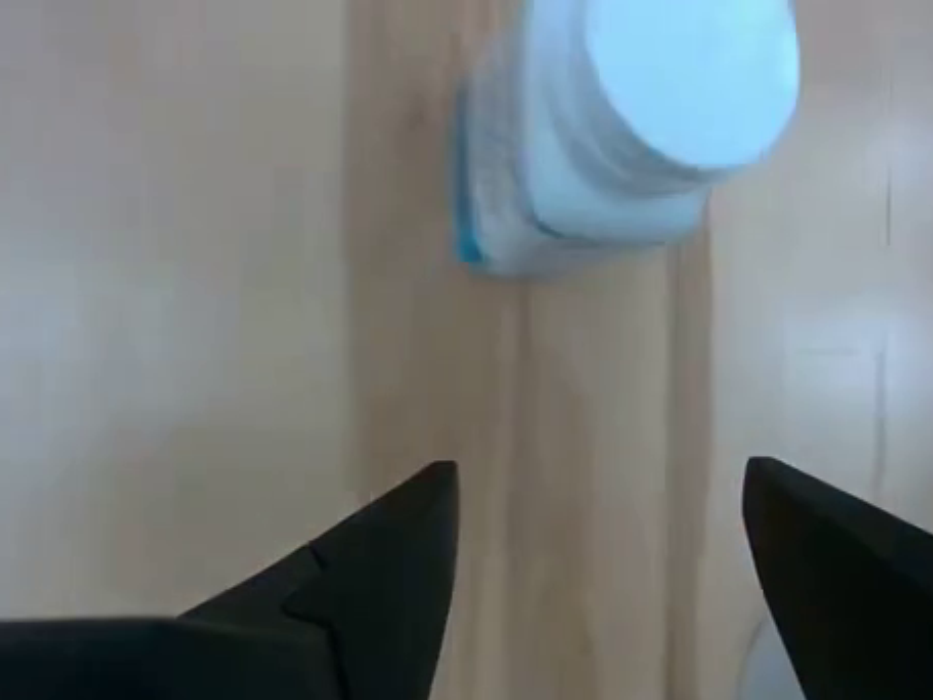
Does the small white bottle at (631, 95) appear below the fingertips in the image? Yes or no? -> No.
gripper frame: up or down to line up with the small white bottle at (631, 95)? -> Move up.
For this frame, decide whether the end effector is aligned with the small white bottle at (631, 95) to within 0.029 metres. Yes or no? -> No
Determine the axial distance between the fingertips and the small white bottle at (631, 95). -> The small white bottle at (631, 95): 8 millimetres.
